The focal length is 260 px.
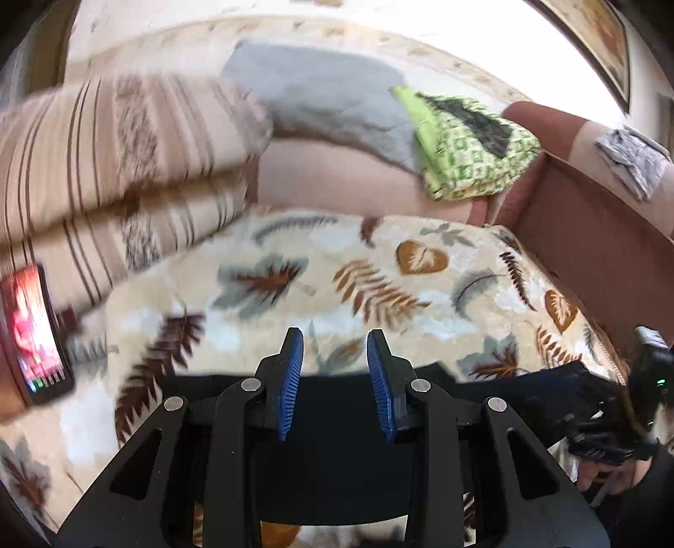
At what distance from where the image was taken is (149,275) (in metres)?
0.29

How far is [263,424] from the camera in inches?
2.47

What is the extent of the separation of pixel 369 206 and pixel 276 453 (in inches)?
24.34

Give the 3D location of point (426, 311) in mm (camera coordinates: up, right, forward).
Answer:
(-55, 146, 385)

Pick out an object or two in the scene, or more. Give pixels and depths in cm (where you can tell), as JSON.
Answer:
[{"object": "striped beige cushion", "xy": [110, 160]}, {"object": "phone", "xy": [34, 333]}, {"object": "brown armrest", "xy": [590, 236]}, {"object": "green patterned cloth", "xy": [468, 143], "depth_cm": 56.7}, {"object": "leaf-patterned blanket", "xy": [295, 270], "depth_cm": 40.8}, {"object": "black pants", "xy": [337, 443], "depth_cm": 19.4}]

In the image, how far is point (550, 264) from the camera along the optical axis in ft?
2.07

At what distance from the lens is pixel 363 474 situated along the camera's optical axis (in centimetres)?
17.4

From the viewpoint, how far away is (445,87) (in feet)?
2.38

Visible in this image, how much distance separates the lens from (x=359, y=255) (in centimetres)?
48.5

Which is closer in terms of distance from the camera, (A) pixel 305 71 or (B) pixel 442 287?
(B) pixel 442 287

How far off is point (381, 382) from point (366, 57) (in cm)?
91.3

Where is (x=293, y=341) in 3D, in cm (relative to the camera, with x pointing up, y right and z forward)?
(-2.7, -1.7, 10.4)

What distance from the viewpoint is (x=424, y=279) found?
45.9 cm

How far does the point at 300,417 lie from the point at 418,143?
0.67 m

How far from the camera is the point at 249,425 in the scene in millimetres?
61

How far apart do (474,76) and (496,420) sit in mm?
1185

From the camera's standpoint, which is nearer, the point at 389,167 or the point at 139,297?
the point at 139,297

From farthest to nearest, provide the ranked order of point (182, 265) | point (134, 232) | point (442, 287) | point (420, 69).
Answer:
point (420, 69) → point (442, 287) → point (182, 265) → point (134, 232)
